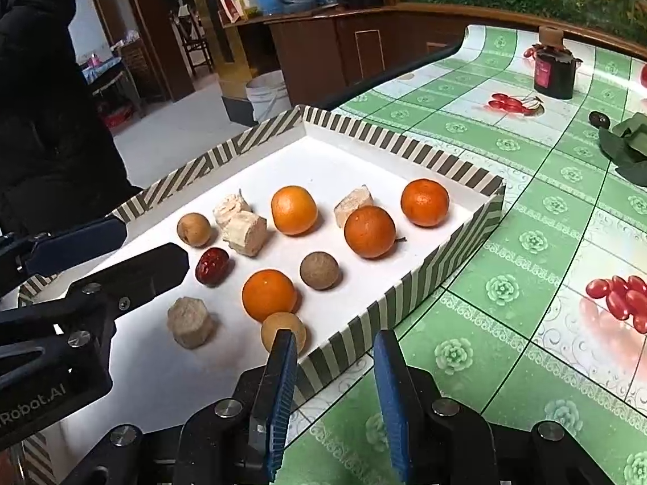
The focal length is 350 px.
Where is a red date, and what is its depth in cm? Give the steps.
Position in the image: (213, 265)
Edge pixels: (203, 285), (224, 249)
Size in pixels = sqrt((224 - 203)**2 + (285 - 249)**2) = 42 px
Physical size ~ 2.7 cm
Distance = focal length * physical size / size in pixels = 350 * 2.7 / 42 = 22.5 cm
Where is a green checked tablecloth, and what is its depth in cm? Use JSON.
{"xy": [583, 304], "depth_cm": 16.7}
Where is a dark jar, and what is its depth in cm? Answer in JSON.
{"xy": [555, 68], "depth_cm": 32.4}
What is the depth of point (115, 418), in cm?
16.6
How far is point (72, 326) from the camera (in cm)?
8.5
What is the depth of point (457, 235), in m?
0.181
